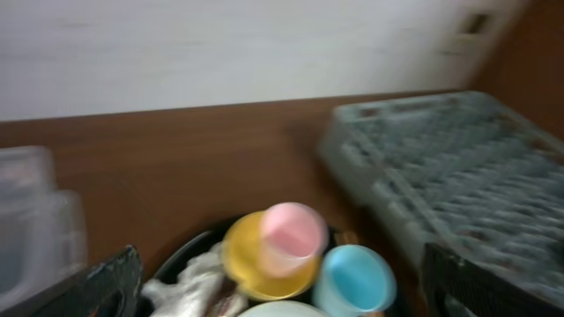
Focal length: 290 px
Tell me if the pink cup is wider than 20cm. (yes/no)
no

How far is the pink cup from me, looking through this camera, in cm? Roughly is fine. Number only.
36

